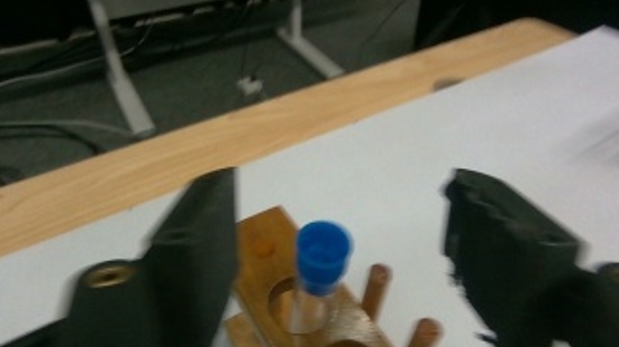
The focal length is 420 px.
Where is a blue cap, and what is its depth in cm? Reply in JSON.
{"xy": [322, 238], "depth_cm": 12.0}
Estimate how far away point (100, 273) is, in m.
0.069
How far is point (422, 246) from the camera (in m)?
0.273
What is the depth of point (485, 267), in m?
0.085
